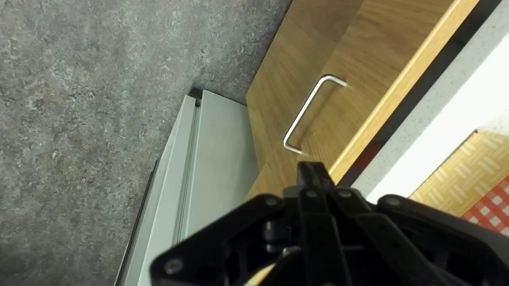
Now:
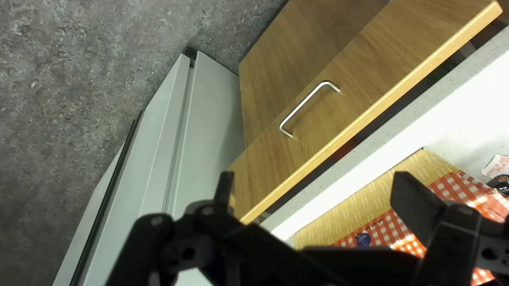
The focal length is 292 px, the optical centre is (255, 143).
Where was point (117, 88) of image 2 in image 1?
[132, 143]
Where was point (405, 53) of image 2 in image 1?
[418, 13]
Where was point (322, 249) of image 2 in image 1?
on the gripper
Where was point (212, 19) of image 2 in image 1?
[211, 56]
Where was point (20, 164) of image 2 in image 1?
[53, 235]
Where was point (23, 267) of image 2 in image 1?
out of view
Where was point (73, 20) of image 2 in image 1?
[81, 85]
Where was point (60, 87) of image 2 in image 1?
[78, 152]
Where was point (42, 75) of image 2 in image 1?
[60, 144]
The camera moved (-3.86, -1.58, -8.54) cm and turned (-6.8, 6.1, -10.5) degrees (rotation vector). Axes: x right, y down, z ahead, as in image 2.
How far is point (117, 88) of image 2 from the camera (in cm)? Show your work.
In image 1: (132, 143)
Lens distortion: small
With the camera's turn undone = (132, 143) rotated by (6.8, -6.1, 10.5) degrees = (97, 80)
Shift in x = 97 - 117 = -20 px
Pixels from centre = 97 - 255 = -158 px
Depth = (focal length · move right - pixels from centre · move ahead) / shift = (292 · (-3.86) - (-158) · (-8.54)) / (-20) = (-1127.12 - 1349.32) / (-20) = -2476.44 / (-20) = 123.8 cm
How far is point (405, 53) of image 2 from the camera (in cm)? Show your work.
In image 1: (418, 13)
Lens distortion: small
With the camera's turn undone = (418, 13) rotated by (6.8, -6.1, 10.5) degrees = (410, 8)
Shift in y = 8 - 53 = -45 px
Pixels from centre = 8 - 143 = -135 px
Depth = (focal length · move down - pixels from centre · move ahead) / shift = (292 · (-1.58) - (-135) · (-8.54)) / (-45) = (-461.36 - 1152.9) / (-45) = -1614.26 / (-45) = 35.9 cm
